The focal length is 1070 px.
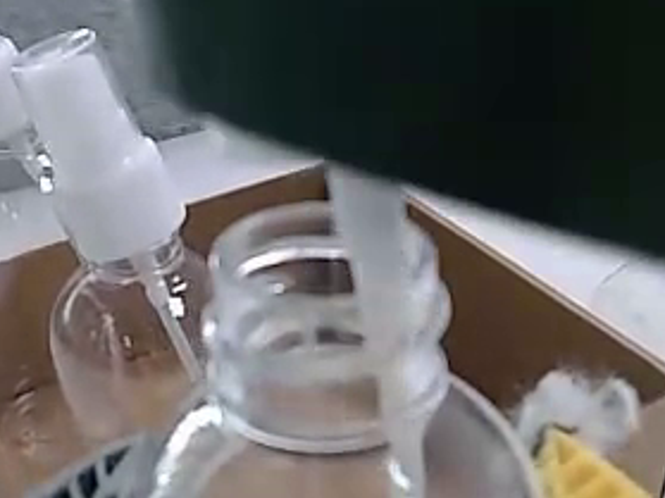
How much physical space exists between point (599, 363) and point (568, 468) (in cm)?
18.6

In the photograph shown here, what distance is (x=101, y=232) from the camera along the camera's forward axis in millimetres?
225

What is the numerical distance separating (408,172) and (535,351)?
0.27 m

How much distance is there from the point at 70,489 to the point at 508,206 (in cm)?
6.4

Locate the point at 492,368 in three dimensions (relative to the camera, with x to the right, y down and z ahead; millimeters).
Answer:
(51, 38, 344)

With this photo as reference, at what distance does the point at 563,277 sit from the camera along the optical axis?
1.248 ft

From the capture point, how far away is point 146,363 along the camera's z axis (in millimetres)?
243

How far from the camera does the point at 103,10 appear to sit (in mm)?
525

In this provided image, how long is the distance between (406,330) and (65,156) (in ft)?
0.47

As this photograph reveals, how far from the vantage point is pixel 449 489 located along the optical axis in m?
0.10

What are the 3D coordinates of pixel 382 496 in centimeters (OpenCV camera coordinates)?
(0.4, 2.2, 9.6)

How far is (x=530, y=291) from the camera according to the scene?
0.32 m

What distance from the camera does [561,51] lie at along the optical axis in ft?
0.18

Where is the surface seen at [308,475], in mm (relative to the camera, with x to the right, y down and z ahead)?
(-2, 20, 95)

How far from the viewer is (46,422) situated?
1.088 ft

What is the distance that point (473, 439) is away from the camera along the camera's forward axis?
0.331ft

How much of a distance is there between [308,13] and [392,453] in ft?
0.15
